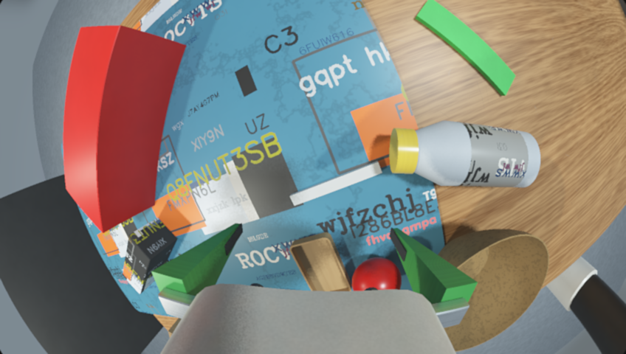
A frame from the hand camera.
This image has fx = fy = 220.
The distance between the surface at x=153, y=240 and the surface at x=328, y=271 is 7.5 in.
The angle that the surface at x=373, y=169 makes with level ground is 1°.
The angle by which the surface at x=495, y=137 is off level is 43°.
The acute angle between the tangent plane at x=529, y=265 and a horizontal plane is 67°.
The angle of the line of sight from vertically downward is 17°.
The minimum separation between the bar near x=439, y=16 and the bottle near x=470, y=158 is 1.3 in.
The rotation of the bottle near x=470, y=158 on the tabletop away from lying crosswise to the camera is 1°.
